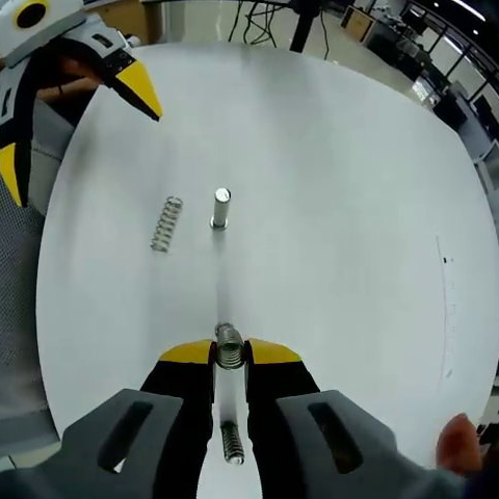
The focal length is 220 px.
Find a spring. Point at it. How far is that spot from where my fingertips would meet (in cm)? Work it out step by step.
Where the fingertips would meet: pixel (229, 348), depth ≈ 12.5 cm
Spring: pixel (164, 229), depth ≈ 20.0 cm
Forward = object depth − fingertip depth = 20.0 − 12.5 = 7.5 cm
Right of the fingertips ≈ -5.8 cm
Down from the fingertips ≈ -7.9 cm
Straight-line distance = √(forward² + right² + down²) = √(7.5² + (-5.8)² + (-7.9)²) = 12.3 cm
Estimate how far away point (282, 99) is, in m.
0.269
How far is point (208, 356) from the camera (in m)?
0.091
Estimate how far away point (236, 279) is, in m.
0.193
